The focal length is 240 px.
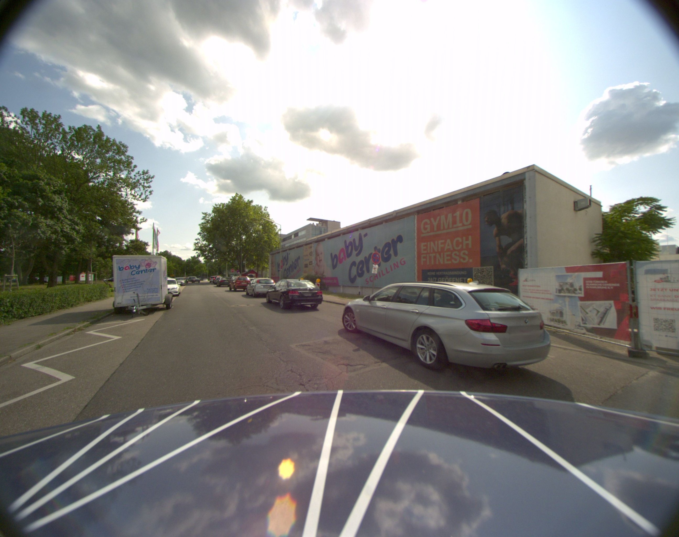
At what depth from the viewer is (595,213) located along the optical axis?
17374mm

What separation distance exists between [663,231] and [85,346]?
30.7 metres

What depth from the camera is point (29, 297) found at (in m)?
8.85

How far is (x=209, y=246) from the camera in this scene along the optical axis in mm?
56163

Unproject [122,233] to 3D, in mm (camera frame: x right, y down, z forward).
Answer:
(-40645, -7002, 44344)

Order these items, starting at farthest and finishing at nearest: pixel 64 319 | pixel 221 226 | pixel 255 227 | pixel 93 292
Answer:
pixel 255 227 → pixel 221 226 → pixel 93 292 → pixel 64 319

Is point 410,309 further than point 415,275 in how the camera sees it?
No

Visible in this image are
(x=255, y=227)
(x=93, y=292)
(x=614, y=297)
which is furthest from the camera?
(x=255, y=227)

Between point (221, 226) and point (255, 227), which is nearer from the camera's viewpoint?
point (221, 226)

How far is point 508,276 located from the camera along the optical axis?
13.5m

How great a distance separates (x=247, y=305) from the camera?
13454 mm

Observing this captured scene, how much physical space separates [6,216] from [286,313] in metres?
22.9

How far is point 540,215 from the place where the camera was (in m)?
12.2

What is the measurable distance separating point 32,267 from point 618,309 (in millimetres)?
62055

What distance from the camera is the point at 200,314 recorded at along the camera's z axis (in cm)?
1048

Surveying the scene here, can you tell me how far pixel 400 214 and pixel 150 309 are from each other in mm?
17744

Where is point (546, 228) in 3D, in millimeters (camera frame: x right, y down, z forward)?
(10912, -2255, 12633)

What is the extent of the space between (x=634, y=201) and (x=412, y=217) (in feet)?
52.2

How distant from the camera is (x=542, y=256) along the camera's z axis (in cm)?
1224

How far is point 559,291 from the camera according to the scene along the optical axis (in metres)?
6.83

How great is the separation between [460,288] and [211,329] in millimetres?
14577

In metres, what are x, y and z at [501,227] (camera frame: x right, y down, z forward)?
(9.28, -2.50, 13.75)
